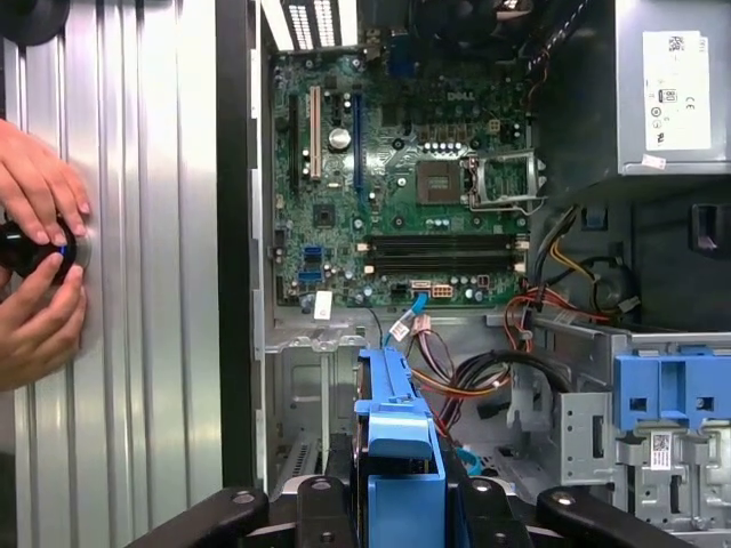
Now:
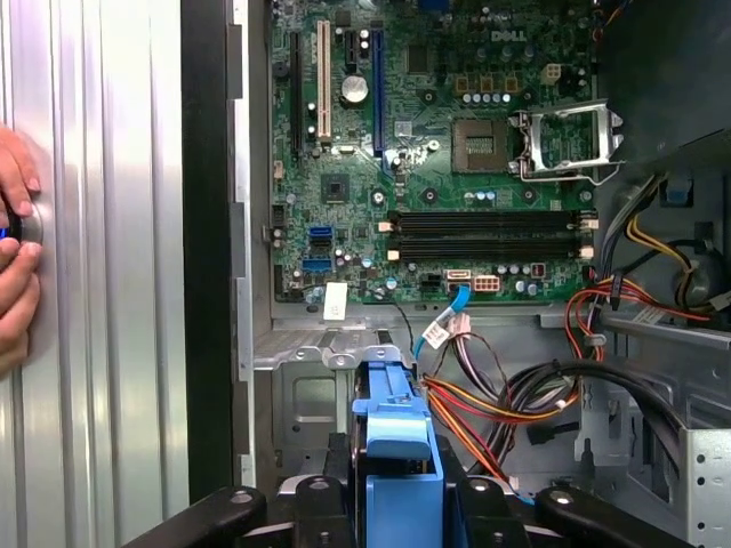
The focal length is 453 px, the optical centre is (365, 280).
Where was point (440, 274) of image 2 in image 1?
[406, 284]
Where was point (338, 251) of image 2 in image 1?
[326, 266]
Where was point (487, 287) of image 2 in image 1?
[442, 294]
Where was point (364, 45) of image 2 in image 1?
[347, 104]
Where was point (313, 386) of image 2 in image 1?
[306, 372]
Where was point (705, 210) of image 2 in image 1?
[617, 233]
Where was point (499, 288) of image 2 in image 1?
[452, 294]
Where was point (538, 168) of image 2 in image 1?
[483, 200]
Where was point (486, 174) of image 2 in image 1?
[442, 205]
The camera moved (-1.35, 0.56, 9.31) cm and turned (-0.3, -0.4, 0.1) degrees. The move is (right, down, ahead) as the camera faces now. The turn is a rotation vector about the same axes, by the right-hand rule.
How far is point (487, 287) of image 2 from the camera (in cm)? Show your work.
In image 1: (442, 294)
Lens distortion: small
Without the rotation = (442, 294) rotated by (0.3, 0.4, -0.1) degrees = (445, 292)
Parallax in x = 445 − 487 = -42 px
Pixels from centre = 445 − 365 = 80 px
Depth = (focal length × move right − pixels from centre × move ahead) / parallax = (453 × (-1.35) − 80 × 9.31) / (-42) = (-611.55 − 744.8) / (-42) = -1356.35 / (-42) = 32.3 cm
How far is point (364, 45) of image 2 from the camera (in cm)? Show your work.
In image 1: (347, 104)
Lens distortion: small
Without the rotation = (347, 104) rotated by (0.3, 0.4, -0.1) degrees = (350, 101)
Parallax in y = 101 − 45 = 56 px
Pixels from centre = 101 − 280 = -179 px
Depth = (focal length × move down − pixels from centre × move ahead) / parallax = (453 × 0.56 − (-179) × 9.31) / 56 = (253.68 − (-1666.49)) / 56 = 1920.17 / 56 = 34.3 cm
